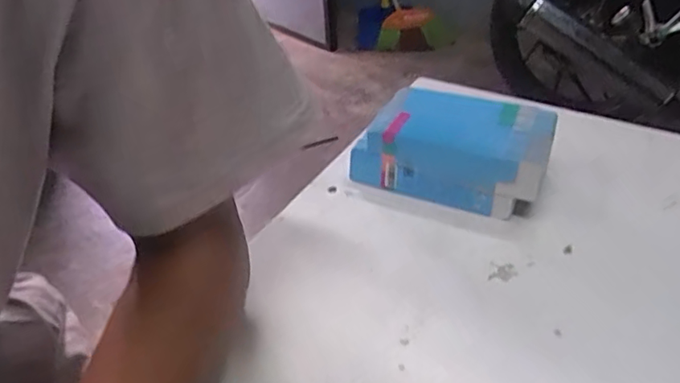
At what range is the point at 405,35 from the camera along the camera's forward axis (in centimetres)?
230.4

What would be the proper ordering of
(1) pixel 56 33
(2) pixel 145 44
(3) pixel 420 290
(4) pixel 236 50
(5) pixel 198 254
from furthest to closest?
(3) pixel 420 290 > (5) pixel 198 254 > (4) pixel 236 50 > (2) pixel 145 44 > (1) pixel 56 33

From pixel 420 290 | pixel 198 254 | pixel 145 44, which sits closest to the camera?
pixel 145 44

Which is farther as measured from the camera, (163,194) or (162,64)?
(163,194)

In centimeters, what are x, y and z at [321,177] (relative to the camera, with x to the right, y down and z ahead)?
(-1.8, -1.3, 53.4)

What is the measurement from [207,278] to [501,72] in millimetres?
1748

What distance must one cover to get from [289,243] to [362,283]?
0.076 m

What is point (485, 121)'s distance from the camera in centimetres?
50.4

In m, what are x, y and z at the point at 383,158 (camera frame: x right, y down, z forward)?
(0.039, -0.030, 0.506)

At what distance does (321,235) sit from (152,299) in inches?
7.08

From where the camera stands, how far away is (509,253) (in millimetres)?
449

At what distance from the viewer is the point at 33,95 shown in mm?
264

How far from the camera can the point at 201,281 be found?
0.342 metres

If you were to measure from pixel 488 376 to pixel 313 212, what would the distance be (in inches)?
8.20

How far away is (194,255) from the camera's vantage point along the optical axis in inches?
13.74

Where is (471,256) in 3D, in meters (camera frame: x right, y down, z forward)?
(0.104, 0.051, 0.445)

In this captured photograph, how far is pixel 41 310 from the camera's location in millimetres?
408

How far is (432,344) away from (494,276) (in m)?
0.081

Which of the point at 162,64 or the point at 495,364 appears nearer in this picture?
the point at 162,64

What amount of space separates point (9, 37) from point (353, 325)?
10.67 inches

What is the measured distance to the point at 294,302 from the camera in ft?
1.352

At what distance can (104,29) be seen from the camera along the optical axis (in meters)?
0.259

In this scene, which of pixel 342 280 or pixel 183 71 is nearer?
pixel 183 71
